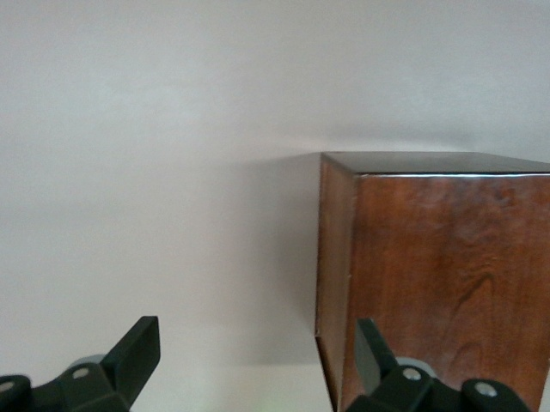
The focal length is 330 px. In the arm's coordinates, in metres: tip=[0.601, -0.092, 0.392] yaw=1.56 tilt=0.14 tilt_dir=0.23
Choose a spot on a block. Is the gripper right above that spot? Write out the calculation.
Block: pixel (434, 239)
Spot straight below the gripper: (262, 193)
Gap right in the picture ≈ 0.185 m
Gap up in the picture ≈ -0.019 m
Picture right, in the arm's axes = (cos(yaw), sin(yaw)) = (cos(1.56), sin(1.56)) = (0.011, 1.000)
Picture up, in the arm's axes = (-sin(yaw), cos(yaw)) = (-1.000, 0.011)
Move = gap right × picture right + gap up × picture up = 0.185 × (0.011, 1.000) + (-0.019) × (-1.000, 0.011) = (0.021, 0.185) m
New position = tip + move = (0.601, -0.092) + (0.021, 0.185) = (0.622, 0.093) m
Distance to move = √(0.021² + 0.185²) = 0.186 m
Lined up (within 0.02 m)? 0.186 ≥ 0.02, so no
